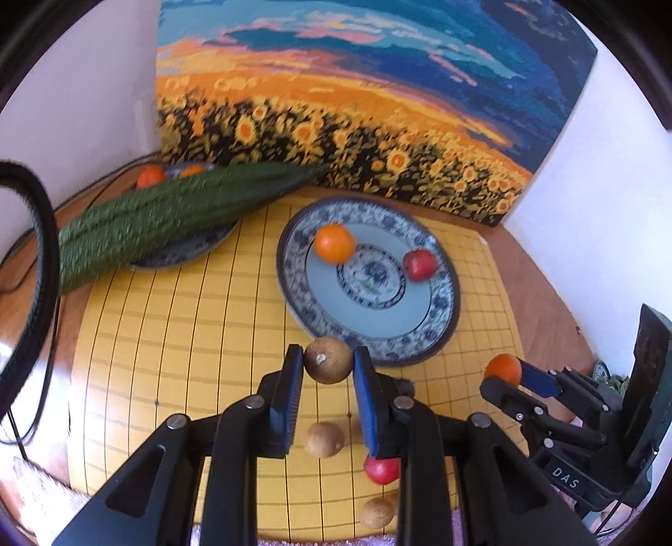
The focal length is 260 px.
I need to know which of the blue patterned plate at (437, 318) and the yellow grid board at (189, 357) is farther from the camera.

The blue patterned plate is further.

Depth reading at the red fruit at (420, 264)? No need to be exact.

22 cm from the camera.

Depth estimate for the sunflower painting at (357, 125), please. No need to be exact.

23 cm or so.

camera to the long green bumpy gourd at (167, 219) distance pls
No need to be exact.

Close to 16 cm.

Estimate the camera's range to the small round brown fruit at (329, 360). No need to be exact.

I'd estimate 11 cm.

